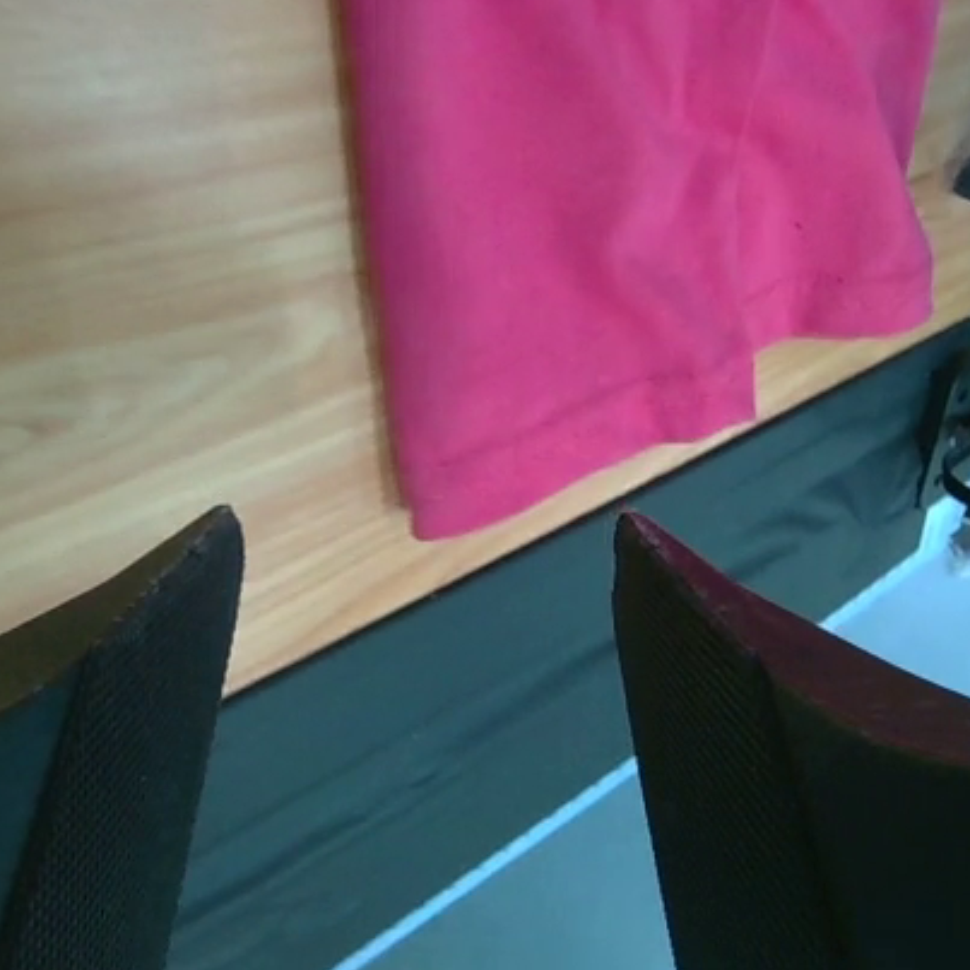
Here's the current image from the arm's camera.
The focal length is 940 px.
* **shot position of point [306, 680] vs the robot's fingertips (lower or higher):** lower
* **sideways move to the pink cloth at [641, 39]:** right by 43 millimeters
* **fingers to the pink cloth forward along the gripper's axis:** 98 millimeters
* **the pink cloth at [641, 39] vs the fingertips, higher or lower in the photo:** higher
